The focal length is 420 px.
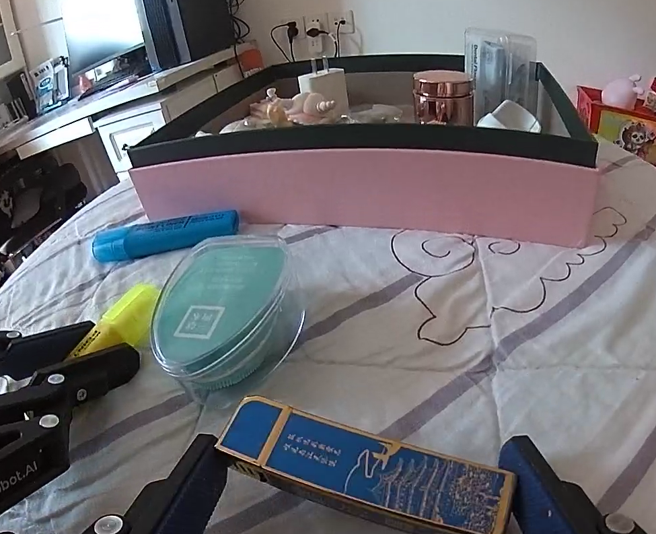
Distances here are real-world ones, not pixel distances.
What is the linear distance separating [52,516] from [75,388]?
52 mm

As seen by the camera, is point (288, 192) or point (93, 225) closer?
point (288, 192)

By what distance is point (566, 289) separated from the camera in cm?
16.4

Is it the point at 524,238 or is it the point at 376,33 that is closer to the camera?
the point at 524,238

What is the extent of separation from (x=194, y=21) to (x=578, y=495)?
4.627ft

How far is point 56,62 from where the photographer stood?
161.1cm

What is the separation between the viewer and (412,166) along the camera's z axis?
0.20 metres

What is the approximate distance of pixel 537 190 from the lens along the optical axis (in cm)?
18.1

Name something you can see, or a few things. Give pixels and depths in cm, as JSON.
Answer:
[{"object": "red box", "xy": [638, 130], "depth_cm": 90.4}, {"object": "copper jar", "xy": [443, 97], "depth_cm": 28.0}]

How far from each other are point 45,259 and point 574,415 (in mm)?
351

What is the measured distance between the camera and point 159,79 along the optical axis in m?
0.99

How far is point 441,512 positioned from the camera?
8.4 centimetres

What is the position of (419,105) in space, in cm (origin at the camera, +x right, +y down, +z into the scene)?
(6.7, -12.5, 29.5)

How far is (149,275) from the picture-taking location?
22.6 centimetres

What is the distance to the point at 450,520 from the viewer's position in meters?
0.08

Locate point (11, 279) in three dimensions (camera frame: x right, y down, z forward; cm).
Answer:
(-25.9, -0.2, 26.7)

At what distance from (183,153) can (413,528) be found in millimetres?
231

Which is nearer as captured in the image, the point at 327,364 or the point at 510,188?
the point at 327,364
